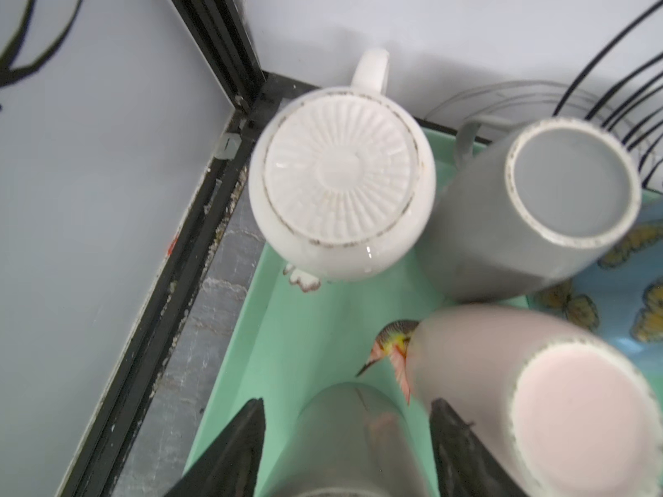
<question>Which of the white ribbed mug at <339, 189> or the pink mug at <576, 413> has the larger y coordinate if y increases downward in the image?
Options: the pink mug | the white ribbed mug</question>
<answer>the pink mug</answer>
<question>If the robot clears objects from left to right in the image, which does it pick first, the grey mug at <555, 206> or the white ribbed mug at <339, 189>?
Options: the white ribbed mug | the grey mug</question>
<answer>the white ribbed mug</answer>
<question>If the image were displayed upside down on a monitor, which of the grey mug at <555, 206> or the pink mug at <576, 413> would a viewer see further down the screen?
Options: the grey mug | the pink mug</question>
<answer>the grey mug</answer>
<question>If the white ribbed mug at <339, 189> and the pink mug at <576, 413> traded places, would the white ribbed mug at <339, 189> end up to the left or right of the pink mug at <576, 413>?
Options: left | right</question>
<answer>right</answer>
